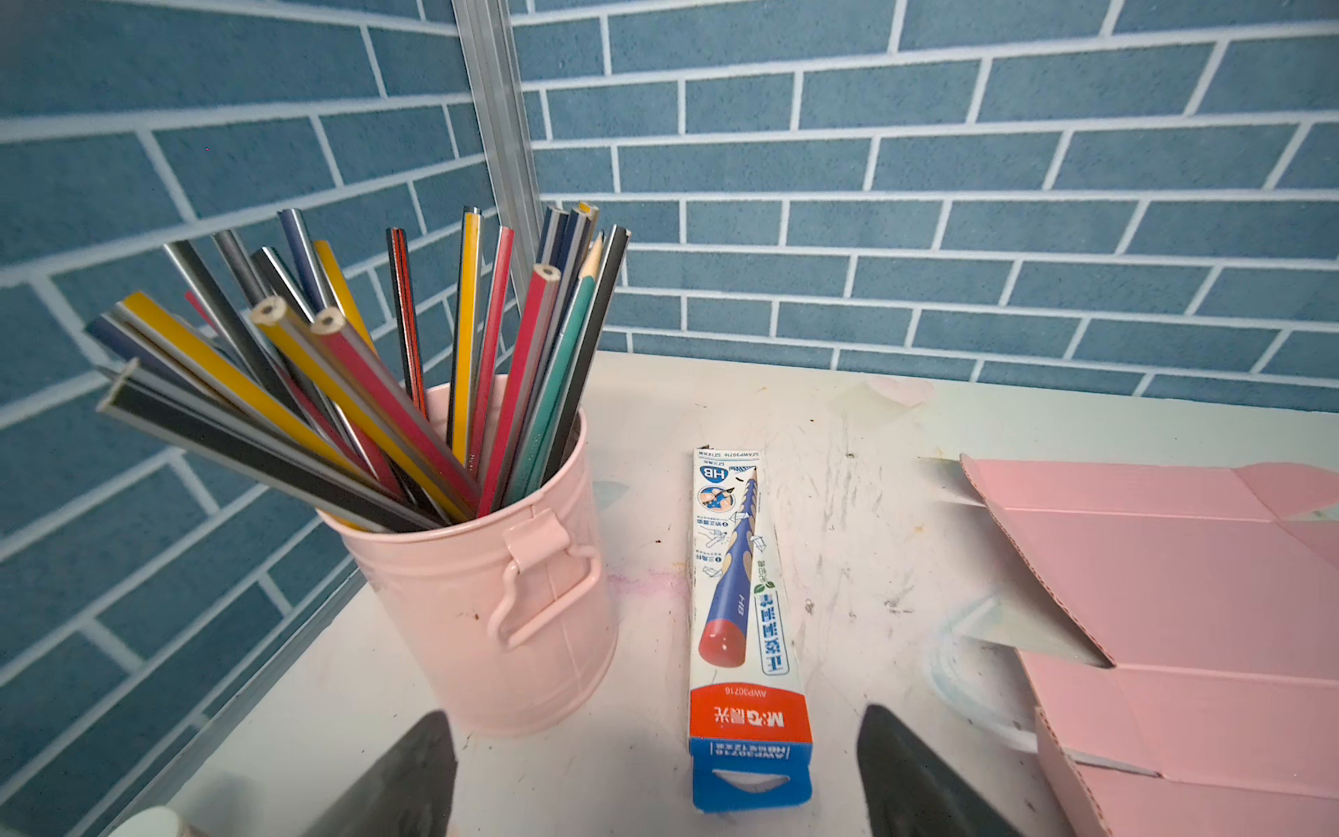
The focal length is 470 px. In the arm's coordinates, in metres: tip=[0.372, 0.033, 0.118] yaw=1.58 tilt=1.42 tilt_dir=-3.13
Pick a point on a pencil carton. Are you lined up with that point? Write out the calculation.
Pencil carton: at (747, 630)
Going straight down, the gripper lands: below the picture
Error right in the picture ≈ 0.045 m
Error up in the picture ≈ 0.089 m
Picture right, in the arm's axes = (cos(yaw), sin(yaw)) = (cos(1.58), sin(1.58)) = (-0.009, 1.000)
Picture up, in the arm's axes = (-sin(yaw), cos(yaw)) = (-1.000, -0.009)
Move = error right × picture right + error up × picture up = 0.045 × (-0.009, 1.000) + 0.089 × (-1.000, -0.009) = (-0.089, 0.044) m
Goal = tip + move = (0.372, 0.033) + (-0.089, 0.044) = (0.283, 0.077) m
Length of the move = √((-0.089)² + 0.044²) = 0.099 m
Lined up (within 0.02 m)? 0.099 ≥ 0.02, so no
